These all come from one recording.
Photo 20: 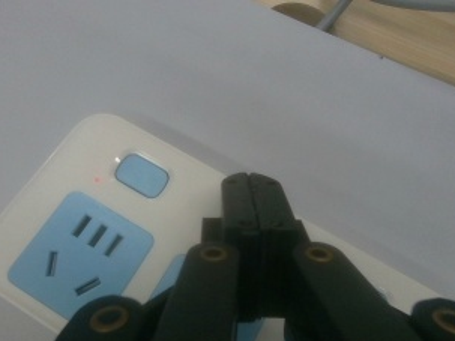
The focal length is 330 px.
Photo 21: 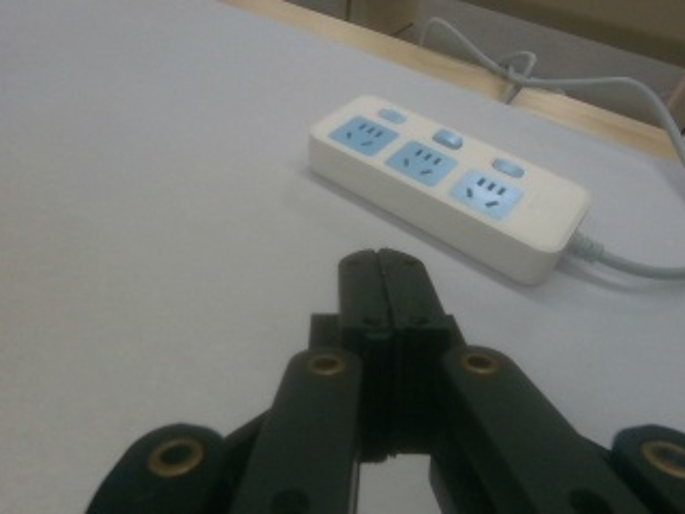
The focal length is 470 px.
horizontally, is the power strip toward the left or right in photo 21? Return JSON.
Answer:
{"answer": "right"}
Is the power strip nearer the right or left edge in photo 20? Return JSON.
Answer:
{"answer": "left"}
